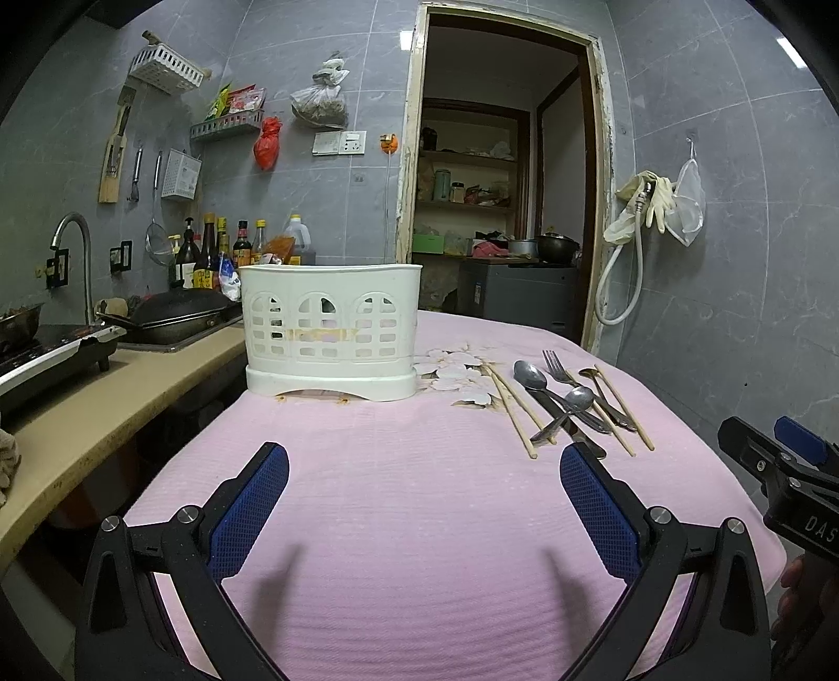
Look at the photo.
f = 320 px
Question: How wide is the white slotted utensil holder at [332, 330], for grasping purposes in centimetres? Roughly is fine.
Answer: 12

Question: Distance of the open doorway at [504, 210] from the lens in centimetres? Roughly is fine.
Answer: 214

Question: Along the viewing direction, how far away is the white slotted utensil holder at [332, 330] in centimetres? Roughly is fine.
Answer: 29

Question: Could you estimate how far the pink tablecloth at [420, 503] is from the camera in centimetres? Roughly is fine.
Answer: 18

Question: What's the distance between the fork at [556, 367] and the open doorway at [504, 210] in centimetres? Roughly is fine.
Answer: 208

